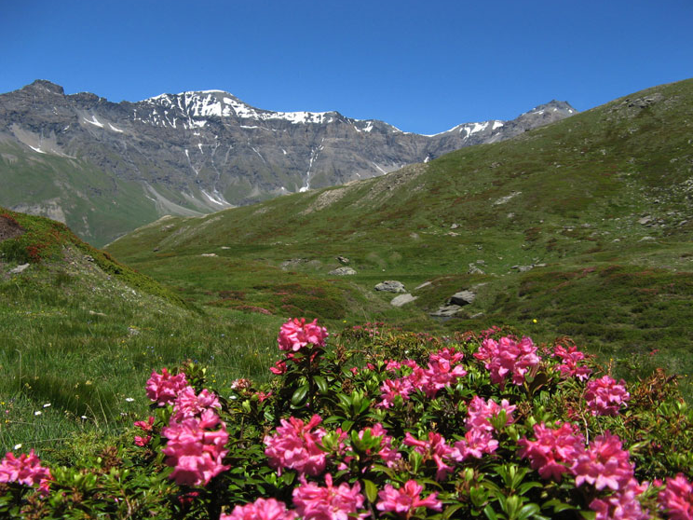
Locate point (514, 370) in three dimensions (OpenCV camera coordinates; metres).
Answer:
(1.44, 0.95, 3.20)

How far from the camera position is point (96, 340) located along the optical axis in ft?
28.4

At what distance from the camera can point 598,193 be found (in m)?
79.3

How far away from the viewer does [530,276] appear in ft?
126

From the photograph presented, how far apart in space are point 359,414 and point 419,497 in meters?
0.70

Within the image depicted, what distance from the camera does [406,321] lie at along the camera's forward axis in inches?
1232

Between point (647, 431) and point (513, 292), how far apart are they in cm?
3571

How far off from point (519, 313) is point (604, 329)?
8.06 metres

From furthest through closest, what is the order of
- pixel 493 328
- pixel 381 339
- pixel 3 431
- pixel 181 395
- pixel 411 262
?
pixel 411 262 > pixel 493 328 > pixel 381 339 > pixel 3 431 > pixel 181 395

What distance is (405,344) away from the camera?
6.96m

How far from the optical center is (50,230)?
1874 centimetres

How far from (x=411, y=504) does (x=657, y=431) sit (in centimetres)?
211

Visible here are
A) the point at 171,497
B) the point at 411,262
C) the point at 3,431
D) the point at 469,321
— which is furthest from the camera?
the point at 411,262

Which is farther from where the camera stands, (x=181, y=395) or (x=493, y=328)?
(x=493, y=328)

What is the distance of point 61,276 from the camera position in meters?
15.9

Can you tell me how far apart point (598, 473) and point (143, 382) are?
6.79 meters

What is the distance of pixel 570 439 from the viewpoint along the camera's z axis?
74.4 inches

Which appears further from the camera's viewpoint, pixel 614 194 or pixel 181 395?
pixel 614 194

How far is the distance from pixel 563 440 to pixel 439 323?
2983cm

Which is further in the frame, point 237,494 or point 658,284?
point 658,284

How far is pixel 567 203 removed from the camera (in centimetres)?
7684

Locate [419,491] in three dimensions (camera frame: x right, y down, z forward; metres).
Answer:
(0.37, 1.16, 1.87)

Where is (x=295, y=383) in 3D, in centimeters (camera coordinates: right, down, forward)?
(-42, 103, 310)
